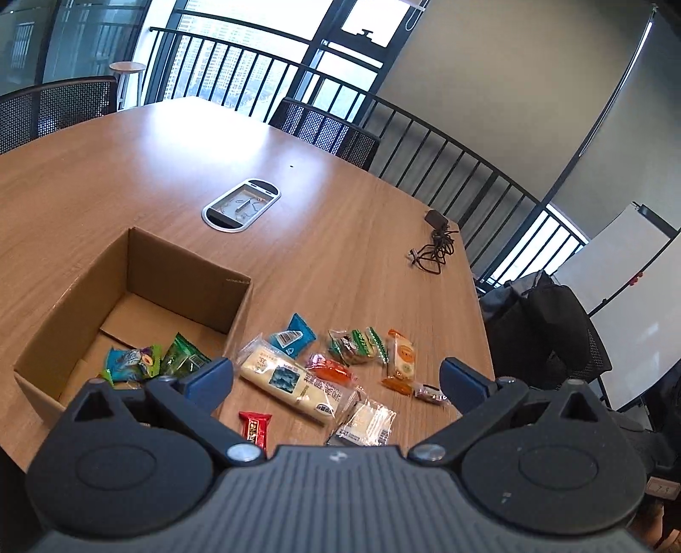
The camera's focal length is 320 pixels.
Depth-wise, the spot at pixel [476, 242] exceeds the counter at [341, 238] by 1.26 meters.
distance from the cardboard box at [187, 272] to the spot at pixel [247, 55] is roughly 1.96 meters
In camera coordinates, the spot at pixel [439, 299] has a depth of 0.66 meters.
The cardboard box at [187, 272] sits 0.31 meters from the camera.
In this image, the depth of the spot at pixel [213, 90] is roughly 1.73 meters.
